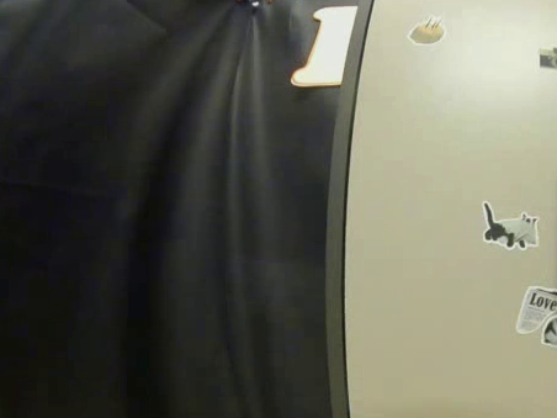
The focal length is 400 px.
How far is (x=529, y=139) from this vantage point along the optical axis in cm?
28.8

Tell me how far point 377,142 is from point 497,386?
275mm

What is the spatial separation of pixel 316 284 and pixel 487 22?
2.647 ft

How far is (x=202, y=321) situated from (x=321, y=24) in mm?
1036

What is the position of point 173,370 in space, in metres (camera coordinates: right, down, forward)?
(-0.344, 0.476, 1.023)

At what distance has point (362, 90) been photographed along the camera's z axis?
367 mm

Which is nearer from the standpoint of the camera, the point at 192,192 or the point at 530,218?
the point at 530,218

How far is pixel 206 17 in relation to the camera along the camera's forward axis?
1.111 meters

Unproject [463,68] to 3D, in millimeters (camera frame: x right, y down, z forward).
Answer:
(158, -159, 326)

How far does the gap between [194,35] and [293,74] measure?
36.6 cm

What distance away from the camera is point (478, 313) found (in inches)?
11.24

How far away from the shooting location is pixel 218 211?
1.035 meters

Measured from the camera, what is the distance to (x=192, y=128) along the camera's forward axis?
109.4cm

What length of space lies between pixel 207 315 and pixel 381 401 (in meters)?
0.732

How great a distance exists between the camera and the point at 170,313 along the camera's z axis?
1.031 meters

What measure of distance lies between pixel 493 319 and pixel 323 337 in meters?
0.738

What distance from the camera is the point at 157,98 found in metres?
1.040

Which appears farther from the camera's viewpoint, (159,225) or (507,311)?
(159,225)

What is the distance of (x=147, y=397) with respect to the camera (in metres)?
1.027

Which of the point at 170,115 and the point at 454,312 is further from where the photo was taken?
the point at 170,115

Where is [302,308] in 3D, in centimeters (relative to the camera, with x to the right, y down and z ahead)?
(5.5, 28.9, 99.8)
